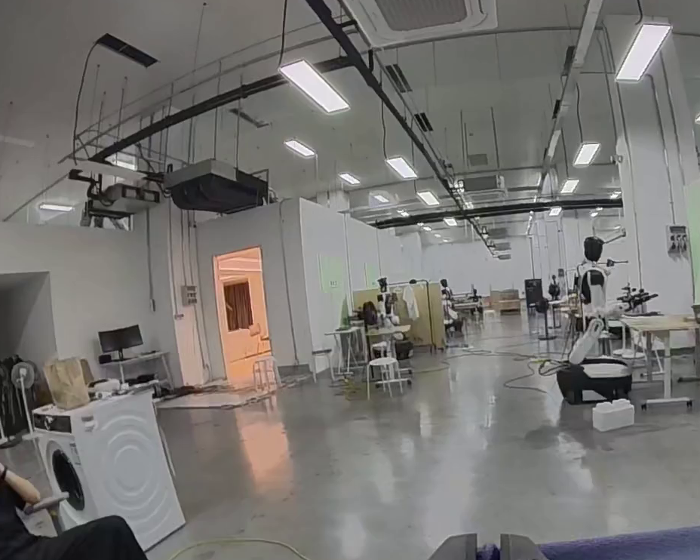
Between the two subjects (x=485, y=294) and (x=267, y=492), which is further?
(x=485, y=294)

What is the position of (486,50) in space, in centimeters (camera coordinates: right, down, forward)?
(172.8, -344.5, 557.4)

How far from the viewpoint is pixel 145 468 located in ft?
6.831

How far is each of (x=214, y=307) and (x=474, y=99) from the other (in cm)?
543.3

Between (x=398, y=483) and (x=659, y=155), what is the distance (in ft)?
16.884

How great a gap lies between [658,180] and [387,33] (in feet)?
12.908

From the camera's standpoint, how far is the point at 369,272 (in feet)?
23.960

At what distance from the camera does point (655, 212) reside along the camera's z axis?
14.542 ft

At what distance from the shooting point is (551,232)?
621.0 cm

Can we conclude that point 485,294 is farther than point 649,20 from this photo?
Yes

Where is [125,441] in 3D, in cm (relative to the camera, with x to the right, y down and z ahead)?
(-124.1, 75.9, 202.1)

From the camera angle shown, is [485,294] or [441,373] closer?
[441,373]

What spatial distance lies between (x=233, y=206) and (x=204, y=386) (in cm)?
291.7

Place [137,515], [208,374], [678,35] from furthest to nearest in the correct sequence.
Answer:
1. [208,374]
2. [678,35]
3. [137,515]

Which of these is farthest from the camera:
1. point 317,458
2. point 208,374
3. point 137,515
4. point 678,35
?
point 208,374

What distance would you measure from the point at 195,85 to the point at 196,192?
1.568 meters

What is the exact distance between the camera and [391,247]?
7.247 meters

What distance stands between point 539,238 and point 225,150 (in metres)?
5.221

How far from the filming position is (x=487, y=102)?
6502 millimetres

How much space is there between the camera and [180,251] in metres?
7.093

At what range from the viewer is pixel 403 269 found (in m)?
7.063

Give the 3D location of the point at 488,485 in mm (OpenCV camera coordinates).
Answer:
(759, 1193, 2182)

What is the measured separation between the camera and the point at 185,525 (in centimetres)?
224.6
